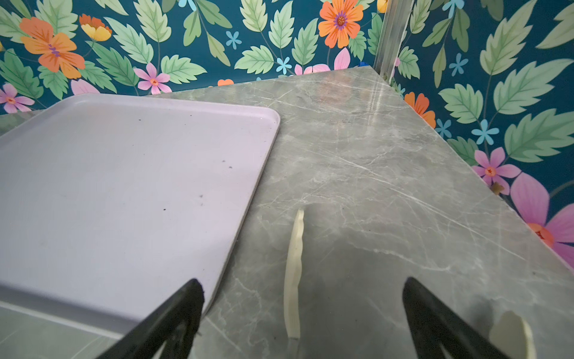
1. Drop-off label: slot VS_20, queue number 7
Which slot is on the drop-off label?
Slot VS_20
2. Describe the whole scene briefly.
A shallow pale lilac tray sits at the left on a grey veined surface, with a thin cream strip lying to its right. Dark blurry gripper fingers poke in at the bottom, and a blurry cream object is partly visible at the lower right. Behind it all is a dark teal floral pattern with orange and pink flowers.
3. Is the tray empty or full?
The tray looks empty apart from a few tiny specks.
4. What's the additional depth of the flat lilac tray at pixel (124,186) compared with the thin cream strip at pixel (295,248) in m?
0.048 m.
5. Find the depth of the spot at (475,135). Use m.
0.296 m.
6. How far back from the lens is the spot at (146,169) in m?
0.245 m.
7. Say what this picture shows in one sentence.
A wrist-camera view of a grey marble-look surface with a pale lilac tray, a thin cream strip, and a colourful floral backdrop.
